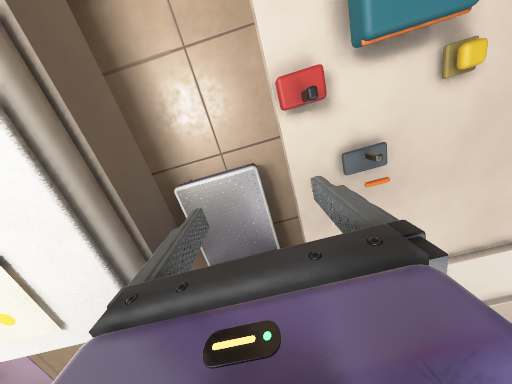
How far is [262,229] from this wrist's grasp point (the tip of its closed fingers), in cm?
103.1

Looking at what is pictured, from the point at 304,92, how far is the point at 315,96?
24mm

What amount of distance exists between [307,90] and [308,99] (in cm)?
1.4

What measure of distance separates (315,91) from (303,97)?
0.031 metres

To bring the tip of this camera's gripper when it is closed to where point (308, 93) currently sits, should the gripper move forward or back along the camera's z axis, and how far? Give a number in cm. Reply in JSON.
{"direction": "forward", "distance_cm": 11.8}

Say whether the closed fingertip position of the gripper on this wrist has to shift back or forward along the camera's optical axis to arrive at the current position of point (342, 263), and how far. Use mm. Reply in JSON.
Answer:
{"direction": "back", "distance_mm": 127}

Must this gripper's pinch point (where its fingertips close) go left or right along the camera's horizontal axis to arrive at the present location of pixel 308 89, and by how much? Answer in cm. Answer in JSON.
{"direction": "right", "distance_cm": 8.4}

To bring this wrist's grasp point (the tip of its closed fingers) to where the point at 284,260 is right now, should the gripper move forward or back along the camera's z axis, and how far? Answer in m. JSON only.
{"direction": "back", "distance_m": 0.118}

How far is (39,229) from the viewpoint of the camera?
2.130 feet

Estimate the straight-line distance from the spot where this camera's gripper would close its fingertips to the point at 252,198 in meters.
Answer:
0.930

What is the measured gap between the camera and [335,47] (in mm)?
363

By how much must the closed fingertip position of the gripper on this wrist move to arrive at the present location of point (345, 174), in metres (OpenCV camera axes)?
(0.209, -0.053, 0.249)

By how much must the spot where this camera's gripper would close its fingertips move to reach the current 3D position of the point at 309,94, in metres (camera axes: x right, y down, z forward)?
(0.086, -0.172, 0.117)

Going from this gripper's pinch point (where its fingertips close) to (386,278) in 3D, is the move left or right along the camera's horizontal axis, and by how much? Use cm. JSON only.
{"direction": "right", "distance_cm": 3.3}

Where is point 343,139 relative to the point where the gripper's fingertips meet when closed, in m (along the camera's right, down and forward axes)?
(0.199, -0.133, 0.239)

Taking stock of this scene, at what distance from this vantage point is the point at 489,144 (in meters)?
0.437

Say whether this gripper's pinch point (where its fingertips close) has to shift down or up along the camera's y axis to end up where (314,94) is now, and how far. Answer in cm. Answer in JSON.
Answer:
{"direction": "up", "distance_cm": 17.1}

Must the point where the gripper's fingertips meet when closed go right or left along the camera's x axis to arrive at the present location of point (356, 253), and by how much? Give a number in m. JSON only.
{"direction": "right", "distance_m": 0.031}

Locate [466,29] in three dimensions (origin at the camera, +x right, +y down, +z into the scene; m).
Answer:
(0.410, -0.316, 0.359)

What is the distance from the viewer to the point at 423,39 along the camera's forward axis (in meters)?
0.363
